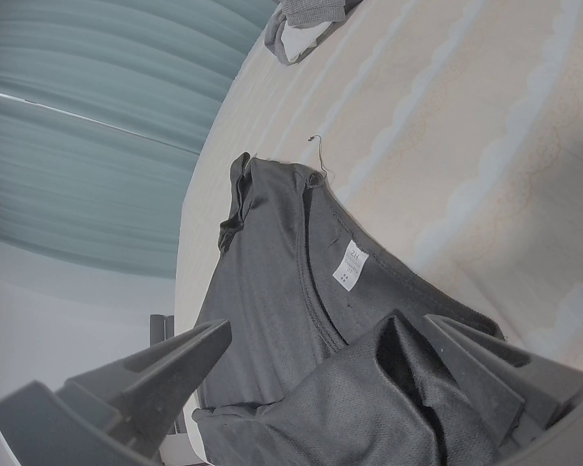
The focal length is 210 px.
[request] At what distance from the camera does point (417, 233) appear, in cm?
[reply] It's 11.0 centimeters away.
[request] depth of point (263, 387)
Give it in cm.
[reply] The depth is 21.2 centimeters.
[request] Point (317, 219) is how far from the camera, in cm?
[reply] Close to 18.4 centimeters.
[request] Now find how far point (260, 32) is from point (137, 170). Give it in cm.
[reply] I get 135.1 centimeters.
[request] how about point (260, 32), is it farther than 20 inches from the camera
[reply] yes
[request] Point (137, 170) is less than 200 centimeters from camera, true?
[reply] yes
